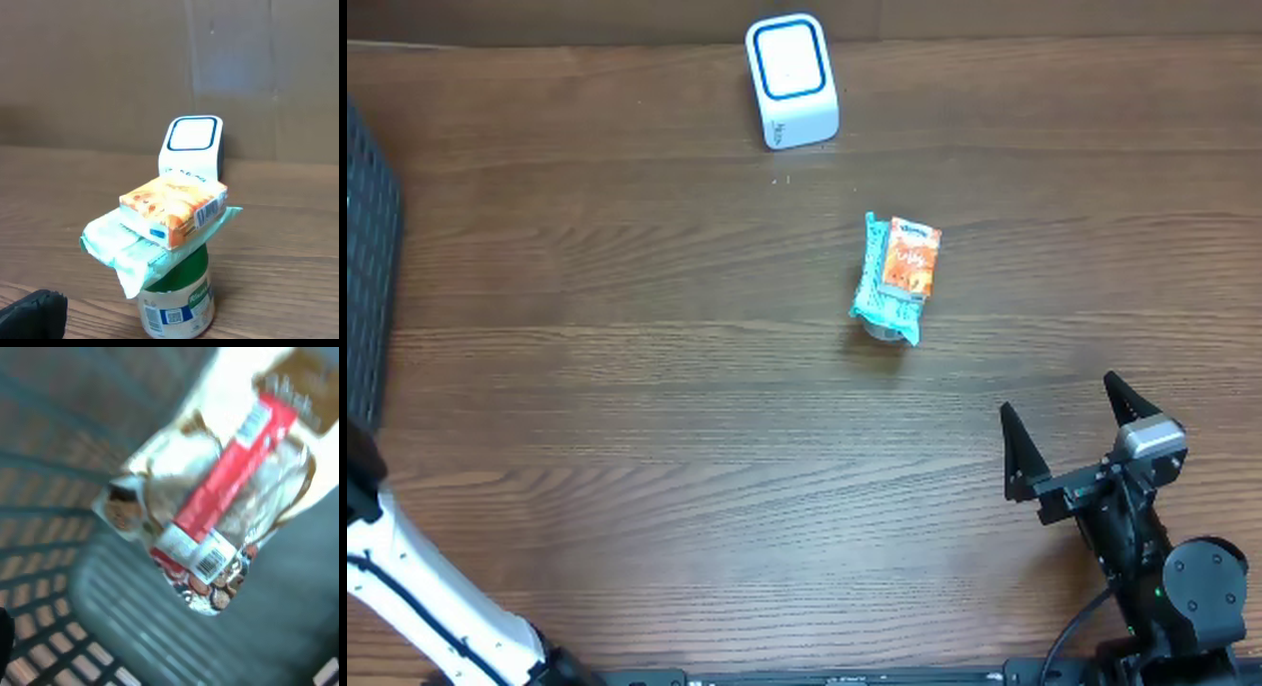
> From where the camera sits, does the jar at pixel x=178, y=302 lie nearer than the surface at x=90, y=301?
Yes
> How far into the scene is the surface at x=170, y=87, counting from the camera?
68.3 cm
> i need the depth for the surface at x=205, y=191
29.3 cm
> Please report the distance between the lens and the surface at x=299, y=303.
32.4 cm
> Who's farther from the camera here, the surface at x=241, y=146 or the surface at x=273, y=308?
The surface at x=241, y=146
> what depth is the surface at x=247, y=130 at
63.9 cm
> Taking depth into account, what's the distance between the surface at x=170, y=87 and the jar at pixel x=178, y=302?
46.7 cm
